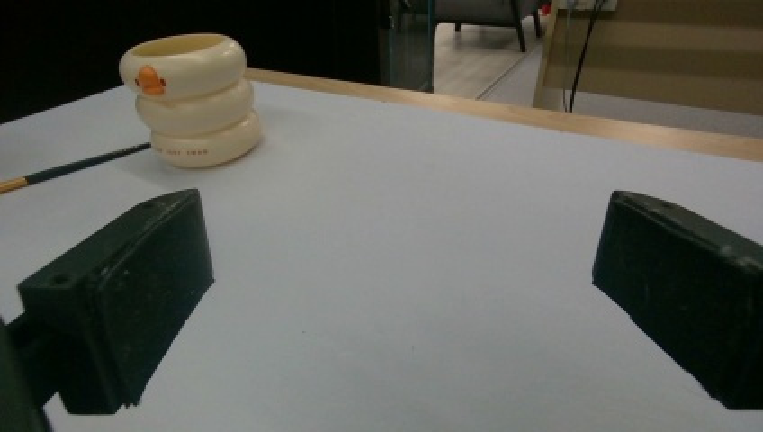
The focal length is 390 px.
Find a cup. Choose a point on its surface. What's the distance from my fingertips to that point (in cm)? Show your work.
Where the fingertips would meet: pixel (411, 238), depth ≈ 11.2 cm
Cup: pixel (180, 71), depth ≈ 30.6 cm
Forward = object depth - fingertip depth = 30.6 - 11.2 = 19.4 cm
Right of the fingertips ≈ -16.6 cm
Down from the fingertips ≈ -12.0 cm
Straight-line distance = √(forward² + right² + down²) = √(19.4² + (-16.6)² + (-12.0)²) = 28.2 cm
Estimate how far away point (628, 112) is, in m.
1.908
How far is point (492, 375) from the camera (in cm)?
18.3
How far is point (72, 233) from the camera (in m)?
0.293
